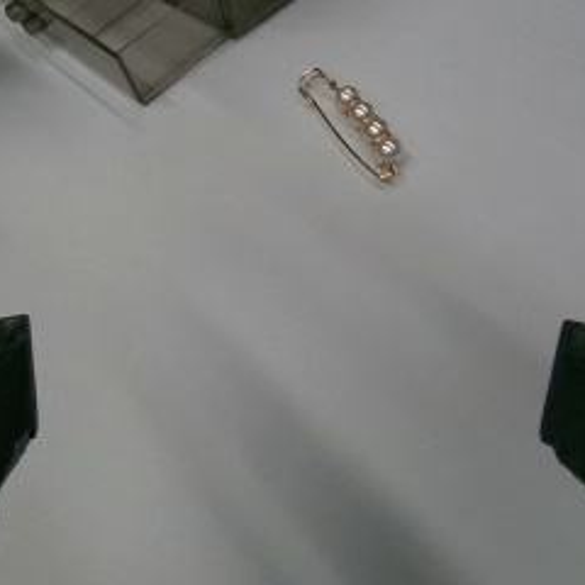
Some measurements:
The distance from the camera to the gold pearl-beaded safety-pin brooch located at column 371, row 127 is 22.2cm.
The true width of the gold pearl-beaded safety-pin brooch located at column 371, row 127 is 1.9cm.
